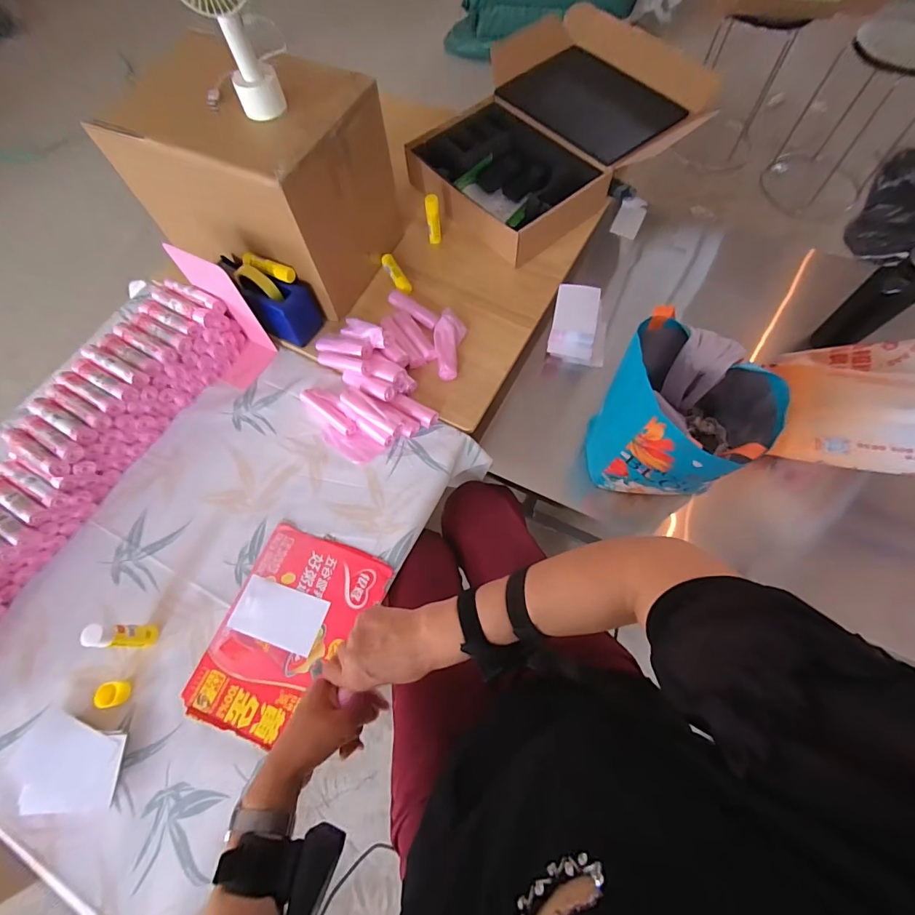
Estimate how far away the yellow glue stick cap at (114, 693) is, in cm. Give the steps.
Edge pixels: (93, 695), (131, 695)
Actual span ≈ 5.2 cm
Apparent span = 131 − 93 = 38 px
Focal length ≈ 440 px
Distance from the camera = focal length × actual span ÷ apparent span = 440 × 5.2 ÷ 38 = 60.2 cm
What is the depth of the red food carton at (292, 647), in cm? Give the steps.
Edge pixels: (341, 543), (231, 733)
Actual span ≈ 32.2 cm
Apparent span = √((341 − 231)² + (733 − 543)²) = 220 px
Distance from the camera = focal length × actual span ÷ apparent span = 440 × 32.2 ÷ 220 = 64.4 cm
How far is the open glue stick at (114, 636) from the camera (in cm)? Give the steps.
Edge pixels: (80, 635), (158, 636)
Actual span ≈ 10.7 cm
Apparent span = √((158 − 80)² + (636 − 635)²) = 78 px
Distance from the camera = focal length × actual span ÷ apparent span = 440 × 10.7 ÷ 78 = 60.4 cm
